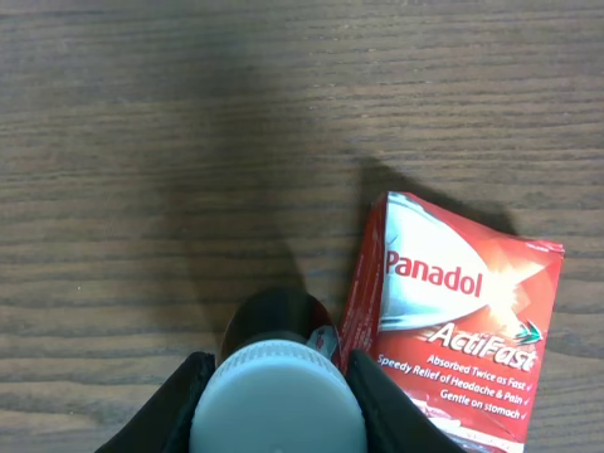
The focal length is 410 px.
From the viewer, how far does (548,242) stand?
162 millimetres

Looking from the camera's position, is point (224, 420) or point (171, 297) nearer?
point (224, 420)

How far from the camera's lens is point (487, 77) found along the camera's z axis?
204 millimetres

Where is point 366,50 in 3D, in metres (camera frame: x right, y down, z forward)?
(0.031, -0.085, 0.200)

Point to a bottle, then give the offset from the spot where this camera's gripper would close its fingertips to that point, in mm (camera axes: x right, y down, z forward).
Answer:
[274,409], offset (4, -2, -25)

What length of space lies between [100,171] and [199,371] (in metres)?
0.133

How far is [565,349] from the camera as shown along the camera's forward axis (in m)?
0.185

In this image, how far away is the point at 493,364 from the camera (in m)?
0.145

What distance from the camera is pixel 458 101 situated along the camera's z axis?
0.656 ft

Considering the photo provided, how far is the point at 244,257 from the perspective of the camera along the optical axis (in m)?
0.178

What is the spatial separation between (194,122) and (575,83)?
0.184 metres

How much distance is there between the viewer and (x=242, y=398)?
2.74 inches

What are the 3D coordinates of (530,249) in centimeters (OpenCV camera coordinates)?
(8.4, 0.9, 15.8)

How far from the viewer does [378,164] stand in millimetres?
191

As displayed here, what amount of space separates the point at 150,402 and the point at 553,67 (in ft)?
0.754

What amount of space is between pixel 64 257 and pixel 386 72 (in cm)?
17.1

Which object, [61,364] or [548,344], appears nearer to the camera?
[61,364]

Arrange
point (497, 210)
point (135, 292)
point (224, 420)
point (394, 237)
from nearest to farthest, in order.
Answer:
point (224, 420), point (394, 237), point (135, 292), point (497, 210)
